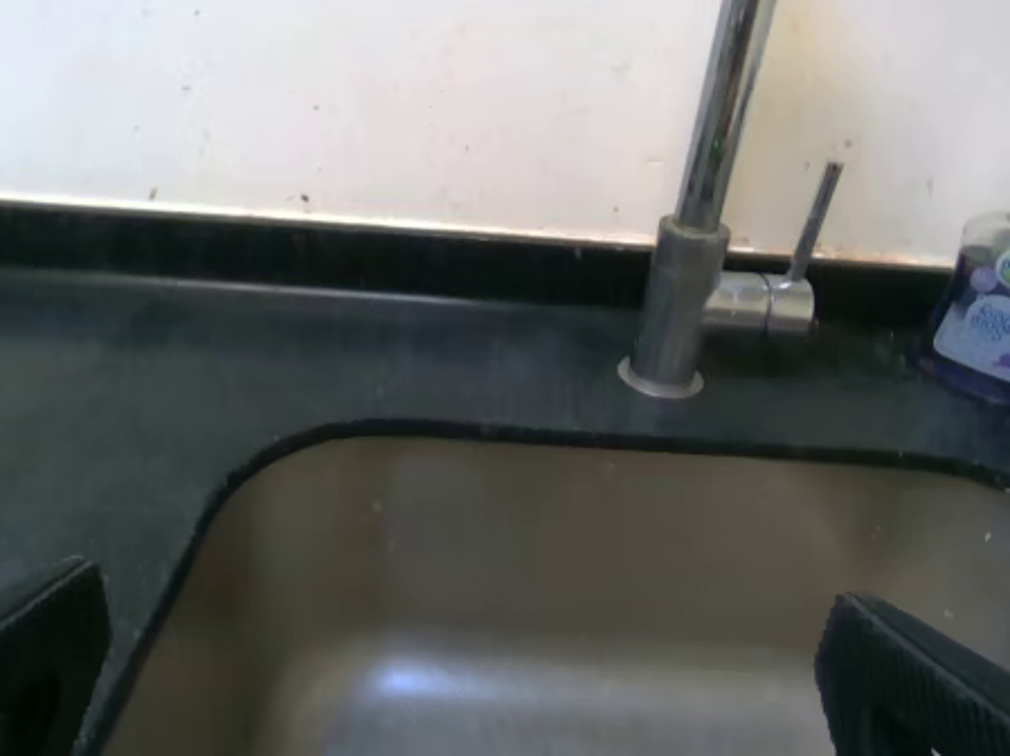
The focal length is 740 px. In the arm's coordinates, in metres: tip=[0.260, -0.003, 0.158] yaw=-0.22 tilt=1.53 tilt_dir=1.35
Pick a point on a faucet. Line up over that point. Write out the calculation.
Faucet: pixel (714, 174)
Spot straight below the gripper: below the image
Error right in the image ≈ 0.120 m
Error up in the image ≈ 0.298 m
Image right, in the arm's axes = (cos(yaw), sin(yaw)) = (cos(-0.22), sin(-0.22)) = (0.976, -0.218)
Image up, in the arm's axes = (-sin(yaw), cos(yaw)) = (0.218, 0.976)
Move = error right · image right + error up · image up = 0.120 · (0.976, -0.218) + 0.298 · (0.218, 0.976) = (0.182, 0.265) m
Goal = tip + move = (0.260, -0.003) + (0.182, 0.265) = (0.442, 0.262) m
Distance to move = √(0.182² + 0.265²) = 0.321 m
Already lined up (within 0.02 m)? 0.321 ≥ 0.02, so no
